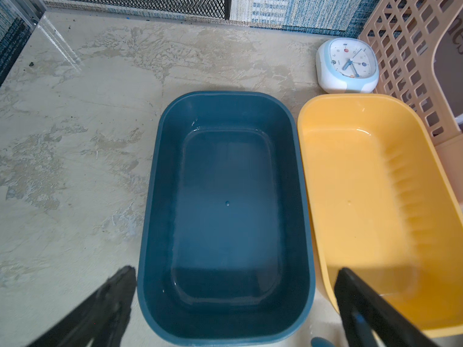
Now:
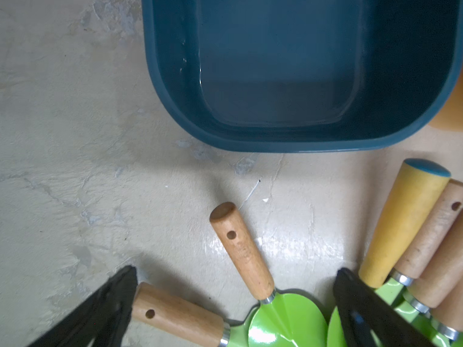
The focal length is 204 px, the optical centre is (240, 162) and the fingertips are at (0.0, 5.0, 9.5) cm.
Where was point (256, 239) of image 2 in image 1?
out of view
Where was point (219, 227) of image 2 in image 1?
out of view
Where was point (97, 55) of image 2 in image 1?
[106, 248]
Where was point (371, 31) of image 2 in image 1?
[282, 238]
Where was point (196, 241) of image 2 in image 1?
out of view
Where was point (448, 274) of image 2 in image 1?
out of view
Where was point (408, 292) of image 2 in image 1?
out of view
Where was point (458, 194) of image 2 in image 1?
out of view
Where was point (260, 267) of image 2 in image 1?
out of view
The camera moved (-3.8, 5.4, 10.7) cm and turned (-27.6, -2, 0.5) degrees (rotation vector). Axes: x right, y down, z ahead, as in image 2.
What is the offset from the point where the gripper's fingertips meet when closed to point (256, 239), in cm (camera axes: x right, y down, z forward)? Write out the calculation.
In image 1: out of view, so can't triangulate
Depth ≈ 18.2 cm
Right of the camera ≈ 1.4 cm
Down from the camera ≈ 6.5 cm
Offset = (right, down, depth) - fingertips = (1.4, 6.5, 18.2) - (0.0, 5.0, 9.5) = (1.4, 1.5, 8.7) cm
Would closing now pinch that exact spot? no
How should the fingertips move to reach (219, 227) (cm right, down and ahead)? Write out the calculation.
In image 1: out of view, so can't triangulate
Depth ≈ 14.6 cm
Right of the camera ≈ -1.5 cm
Down from the camera ≈ 4.4 cm
Offset = (right, down, depth) - fingertips = (-1.5, 4.4, 14.6) - (0.0, 5.0, 9.5) = (-1.5, -0.6, 5.1) cm
Would closing now pinch that exact spot? no
